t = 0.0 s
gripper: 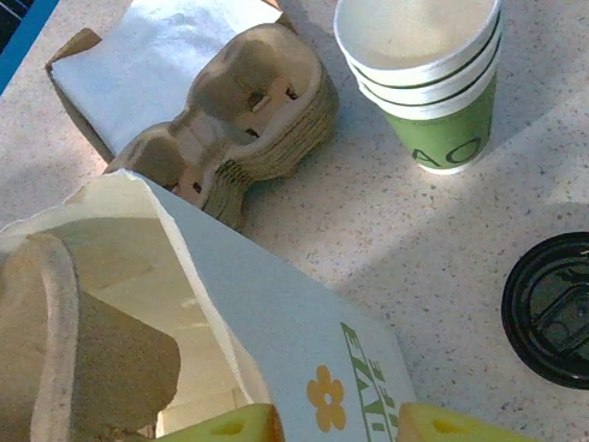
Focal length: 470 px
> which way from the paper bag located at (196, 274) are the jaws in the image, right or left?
Right.
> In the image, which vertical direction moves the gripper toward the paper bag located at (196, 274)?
Up.
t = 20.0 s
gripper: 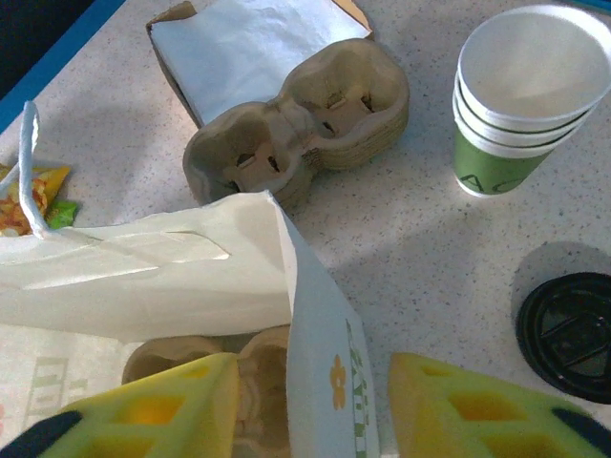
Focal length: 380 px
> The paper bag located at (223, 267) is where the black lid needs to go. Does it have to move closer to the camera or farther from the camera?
Closer.
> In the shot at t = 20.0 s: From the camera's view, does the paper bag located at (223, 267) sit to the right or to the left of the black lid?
Left.
